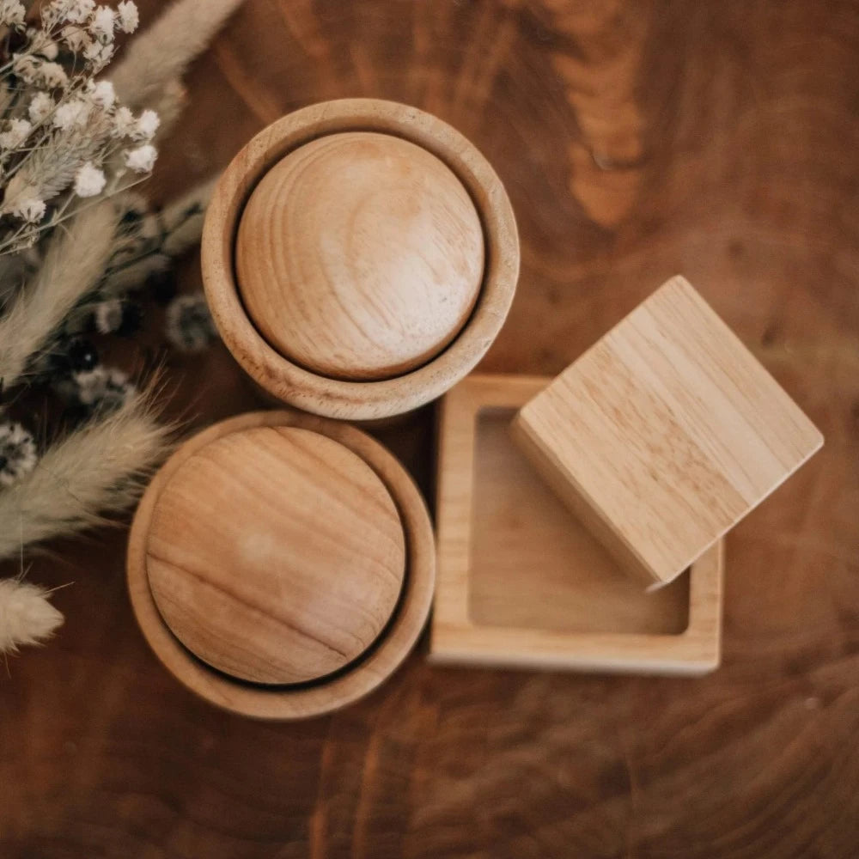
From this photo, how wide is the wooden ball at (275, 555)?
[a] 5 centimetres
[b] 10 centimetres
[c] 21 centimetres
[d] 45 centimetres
[a] 5 centimetres
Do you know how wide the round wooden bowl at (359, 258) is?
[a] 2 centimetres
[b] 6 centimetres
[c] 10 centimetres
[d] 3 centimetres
[b] 6 centimetres
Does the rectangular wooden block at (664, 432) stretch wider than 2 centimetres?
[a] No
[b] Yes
[b] Yes
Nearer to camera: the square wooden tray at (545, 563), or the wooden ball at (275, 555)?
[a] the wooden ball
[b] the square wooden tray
[a] the wooden ball
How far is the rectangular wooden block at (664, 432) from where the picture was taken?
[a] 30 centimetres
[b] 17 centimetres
[a] 30 centimetres
